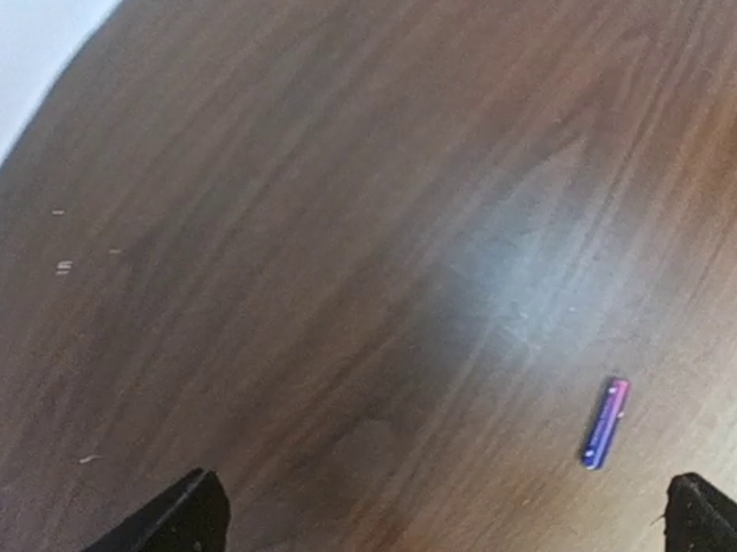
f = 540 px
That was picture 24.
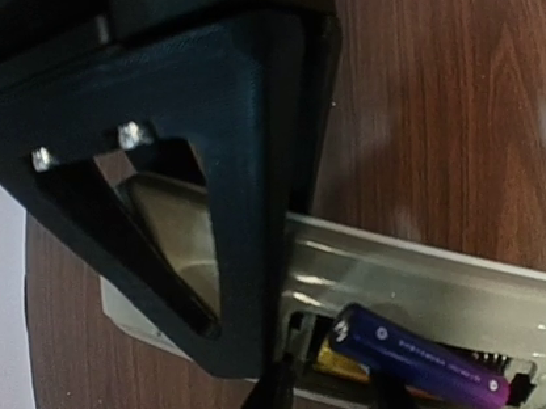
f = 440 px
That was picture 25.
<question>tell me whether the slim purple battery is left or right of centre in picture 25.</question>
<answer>right</answer>
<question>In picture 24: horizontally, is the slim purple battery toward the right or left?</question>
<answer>right</answer>
